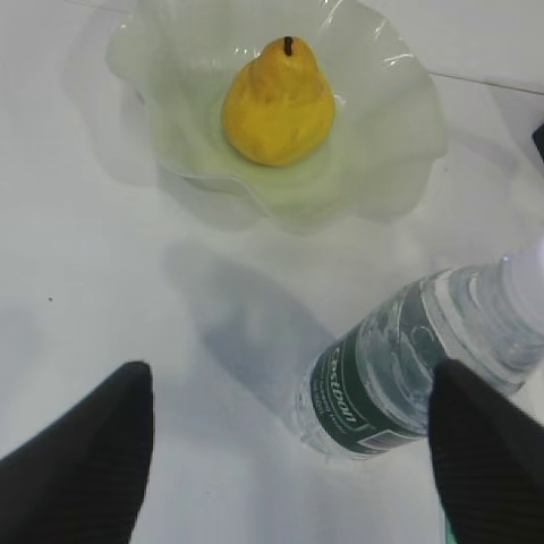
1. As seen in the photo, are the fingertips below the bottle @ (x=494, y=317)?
yes
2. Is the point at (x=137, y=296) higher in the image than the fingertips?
yes
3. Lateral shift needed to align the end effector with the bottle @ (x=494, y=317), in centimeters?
right by 6.7 cm
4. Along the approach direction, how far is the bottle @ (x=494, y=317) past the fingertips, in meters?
about 0.064 m
